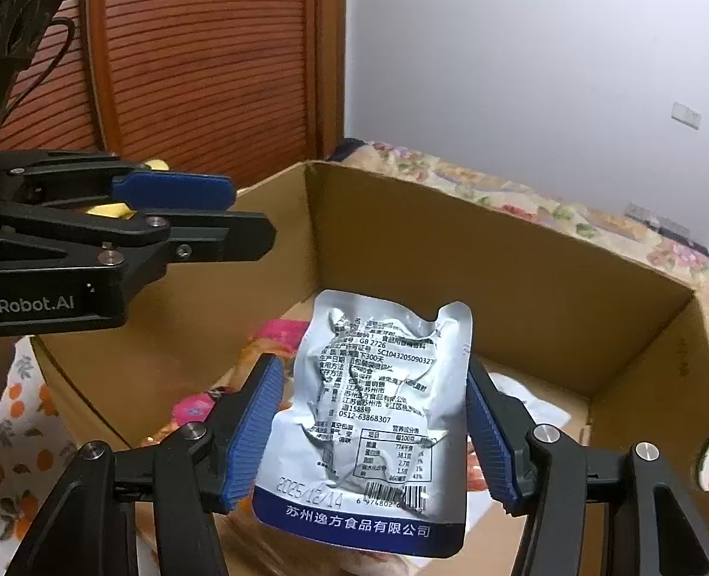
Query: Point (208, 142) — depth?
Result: ~83.5 cm
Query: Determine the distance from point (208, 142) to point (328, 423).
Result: ~92.4 cm
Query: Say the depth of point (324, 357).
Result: ~10.7 cm
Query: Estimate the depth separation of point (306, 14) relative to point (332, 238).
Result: ~57.9 cm
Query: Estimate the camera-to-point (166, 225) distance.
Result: ~10.1 cm
